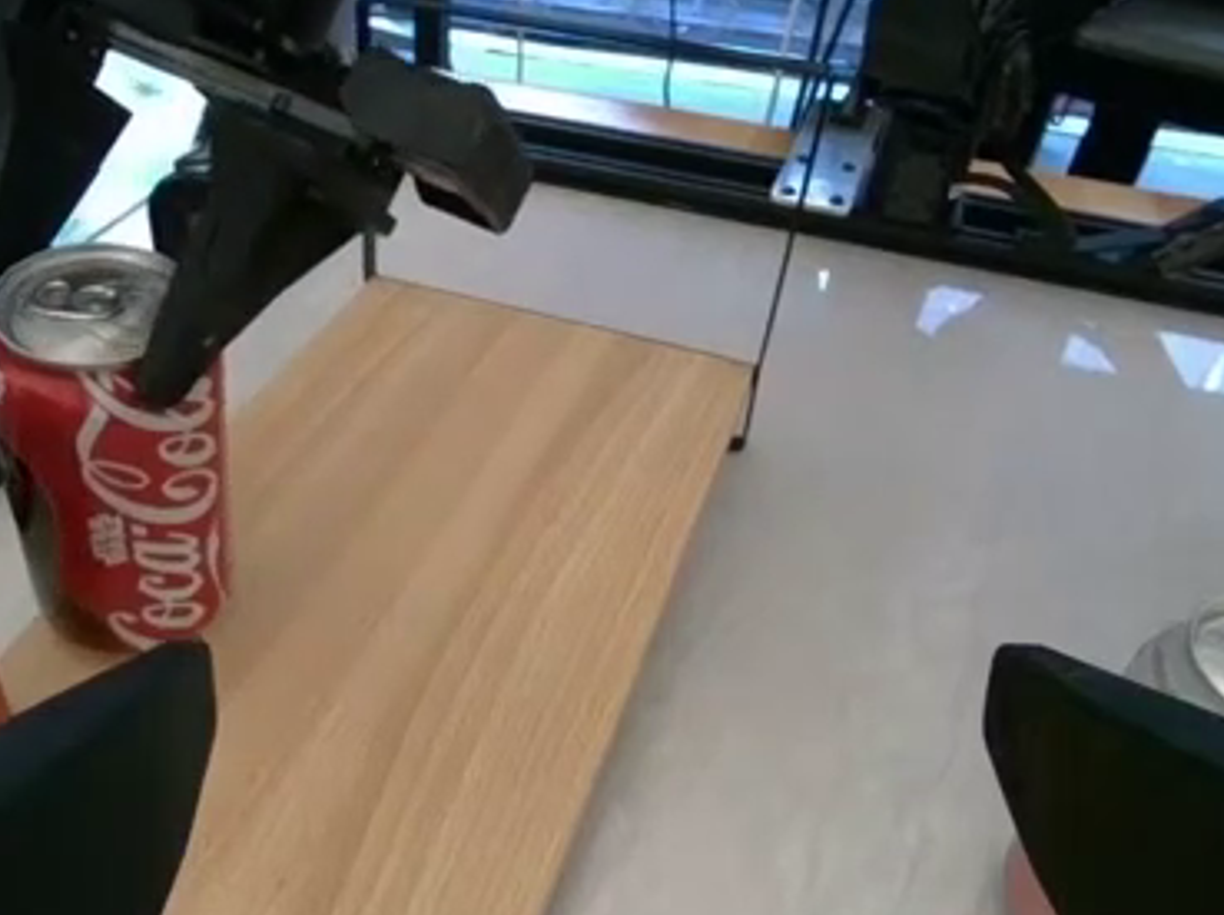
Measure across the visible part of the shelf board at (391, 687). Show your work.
Actual size ≈ 13.8 cm
Edges: (220, 623), (601, 767)
Size in the image = sqrt((601 - 220)^2 + (767 - 623)^2) = 407 px
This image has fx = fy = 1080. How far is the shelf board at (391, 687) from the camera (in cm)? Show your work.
Depth = focal length * actual size / size in the image = 1080 * 13.8 / 407 = 36.6 cm
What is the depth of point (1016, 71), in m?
0.592
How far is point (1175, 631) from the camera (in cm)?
28.0
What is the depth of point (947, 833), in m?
0.367
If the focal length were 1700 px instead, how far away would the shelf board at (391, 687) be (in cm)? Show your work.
Depth = focal length * actual size / size in the image = 1700 * 13.8 / 407 = 57.6 cm
